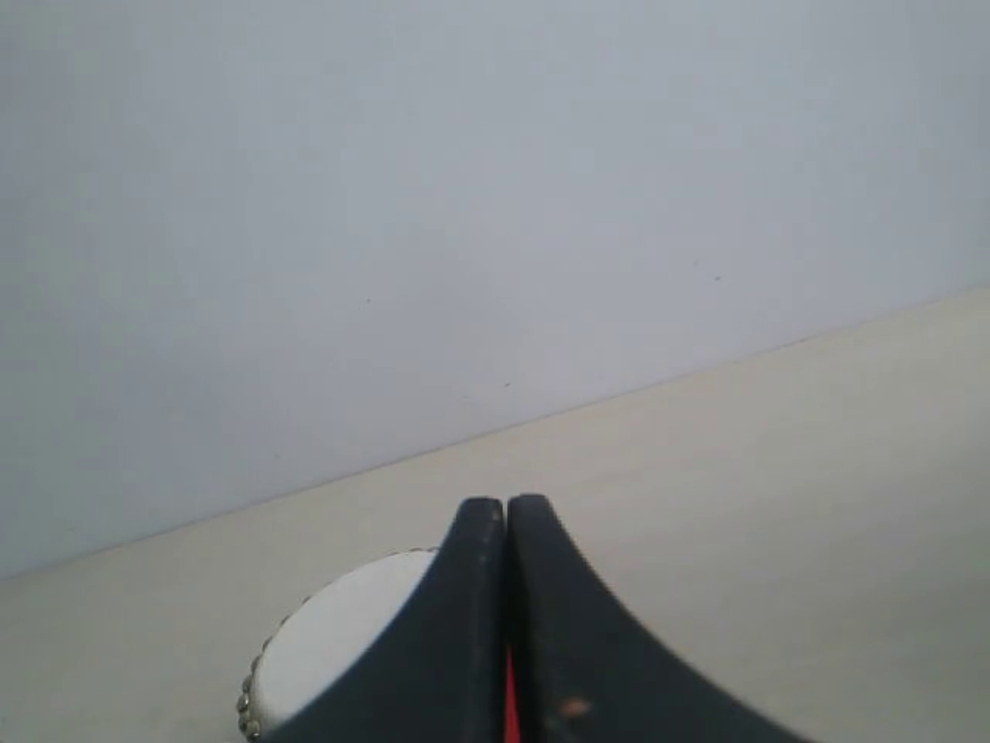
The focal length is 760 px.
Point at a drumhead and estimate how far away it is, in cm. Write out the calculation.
Position in the image: (334, 638)
Endpoints: (256, 700), (419, 551)
Span in pixels = sqrt((419 - 256)**2 + (700 - 551)**2) = 221 px
Actual span ~ 9.2 cm
Distance = focal length * actual span / span in pixels = 760 * 9.2 / 221 = 31.6 cm
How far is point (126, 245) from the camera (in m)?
0.627
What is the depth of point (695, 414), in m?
0.625
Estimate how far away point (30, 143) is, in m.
0.593
